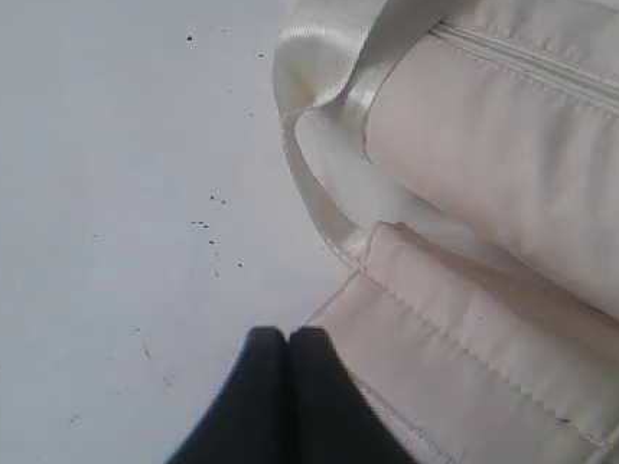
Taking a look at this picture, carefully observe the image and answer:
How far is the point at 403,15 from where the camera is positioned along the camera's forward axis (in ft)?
0.886

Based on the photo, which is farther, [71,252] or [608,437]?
[71,252]

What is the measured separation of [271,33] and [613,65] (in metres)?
0.227

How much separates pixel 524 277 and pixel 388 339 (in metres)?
0.058

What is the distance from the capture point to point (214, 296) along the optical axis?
290 millimetres

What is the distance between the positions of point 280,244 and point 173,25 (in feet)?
0.652

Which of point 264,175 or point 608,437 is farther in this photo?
point 264,175

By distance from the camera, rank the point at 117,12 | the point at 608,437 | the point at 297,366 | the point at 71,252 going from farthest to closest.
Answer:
the point at 117,12, the point at 71,252, the point at 608,437, the point at 297,366

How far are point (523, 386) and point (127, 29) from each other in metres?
0.320

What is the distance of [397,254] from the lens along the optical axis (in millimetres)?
287

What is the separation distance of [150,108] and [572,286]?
23.8 centimetres

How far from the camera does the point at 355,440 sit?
83 millimetres

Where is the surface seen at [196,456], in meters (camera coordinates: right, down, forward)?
(-0.012, 0.025, 0.080)

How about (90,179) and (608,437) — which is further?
(90,179)

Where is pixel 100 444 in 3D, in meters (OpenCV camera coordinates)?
(-0.074, 0.075, 0.254)

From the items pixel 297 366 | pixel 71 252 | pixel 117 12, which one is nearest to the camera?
pixel 297 366

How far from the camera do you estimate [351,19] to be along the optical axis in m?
0.267

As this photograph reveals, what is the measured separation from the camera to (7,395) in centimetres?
27.0

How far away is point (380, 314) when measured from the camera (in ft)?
0.883

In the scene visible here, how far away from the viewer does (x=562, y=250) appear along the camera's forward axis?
0.229 metres

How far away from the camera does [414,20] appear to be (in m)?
0.270

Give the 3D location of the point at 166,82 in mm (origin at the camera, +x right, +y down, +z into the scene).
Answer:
(-81, -84, 394)
